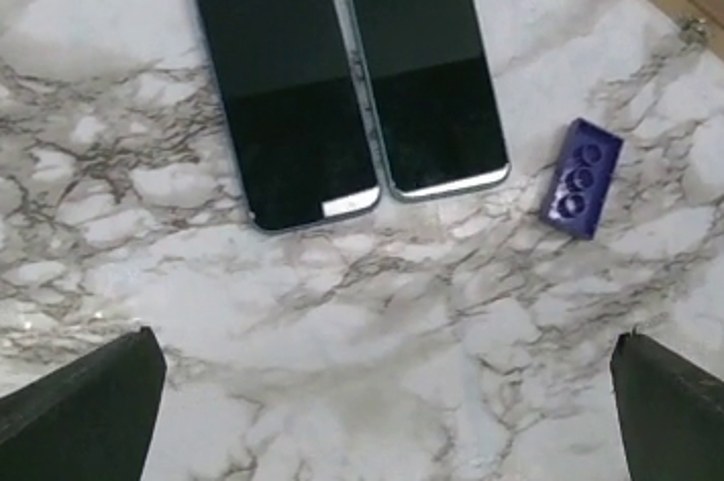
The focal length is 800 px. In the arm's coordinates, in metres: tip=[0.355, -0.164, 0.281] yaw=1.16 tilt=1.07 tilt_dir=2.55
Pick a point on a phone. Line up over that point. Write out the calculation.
Phone: pixel (266, 11)
Spot straight below the gripper: (247, 374)
Gap right in the picture: about 0.001 m
Gap up in the picture: about 0.185 m
Picture right, in the arm's axes = (cos(yaw), sin(yaw)) = (cos(1.16), sin(1.16)) = (0.399, 0.917)
Picture up, in the arm's axes = (-sin(yaw), cos(yaw)) = (-0.917, 0.399)
Move = gap right * picture right + gap up * picture up = 0.001 * (0.399, 0.917) + 0.185 * (-0.917, 0.399) = (-0.169, 0.075) m
Goal = tip + move = (0.355, -0.164) + (-0.169, 0.075) = (0.186, -0.089) m
Length of the move = sqrt((-0.169)^2 + 0.075^2) = 0.185 m
Already lined up (within 0.02 m)? 0.185 >= 0.02, so no
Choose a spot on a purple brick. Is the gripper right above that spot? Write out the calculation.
Purple brick: pixel (588, 157)
Spot straight below the gripper: (247, 374)
Gap right in the picture: about 0.187 m
Gap up in the picture: about 0.124 m
Picture right, in the arm's axes = (cos(yaw), sin(yaw)) = (cos(1.16), sin(1.16)) = (0.399, 0.917)
Picture up, in the arm's axes = (-sin(yaw), cos(yaw)) = (-0.917, 0.399)
Move = gap right * picture right + gap up * picture up = 0.187 * (0.399, 0.917) + 0.124 * (-0.917, 0.399) = (-0.039, 0.221) m
Goal = tip + move = (0.355, -0.164) + (-0.039, 0.221) = (0.316, 0.057) m
Length of the move = sqrt((-0.039)^2 + 0.221^2) = 0.224 m
Lined up (within 0.02 m)? 0.224 >= 0.02, so no
